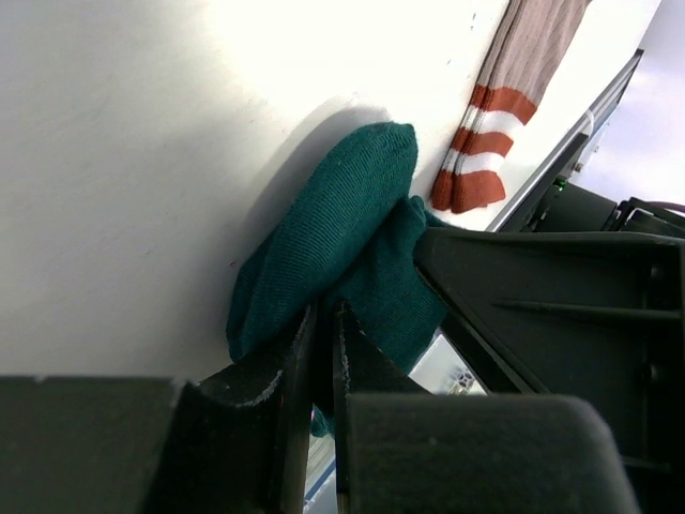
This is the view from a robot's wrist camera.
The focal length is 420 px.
<question>distance camera the point at (259, 258)
(Unit: meters)</question>
<answer>About 0.112 m</answer>
<question>How far away does the point at (140, 182) sit from the point where this was shot in meters?</question>
<answer>About 0.076 m</answer>
<question>distance camera the point at (172, 265)
(Unit: meters)</question>
<answer>About 0.092 m</answer>
<question>How far is the point at (427, 228) from where the picture was taken in meters?</question>
<answer>About 0.149 m</answer>
<question>What depth would a depth sensor at the camera report for the point at (328, 211) in meters?</question>
<answer>About 0.112 m</answer>
